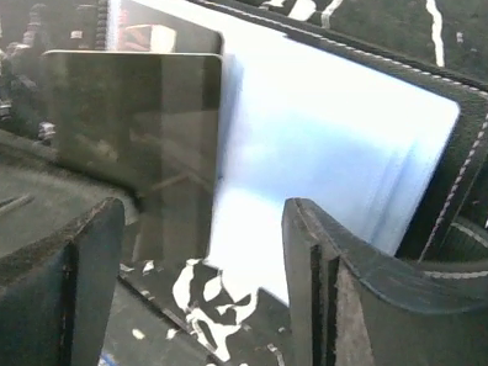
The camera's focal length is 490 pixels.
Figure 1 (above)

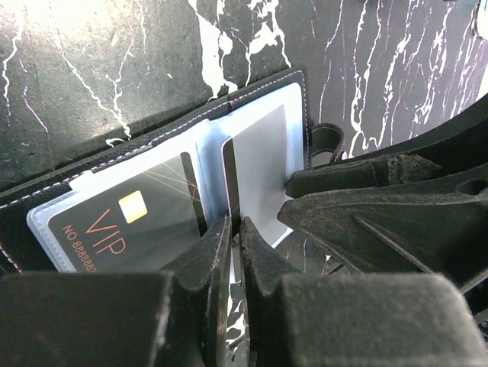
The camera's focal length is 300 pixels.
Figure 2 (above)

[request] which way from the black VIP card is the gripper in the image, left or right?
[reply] right
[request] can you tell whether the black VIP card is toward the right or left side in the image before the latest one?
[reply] left
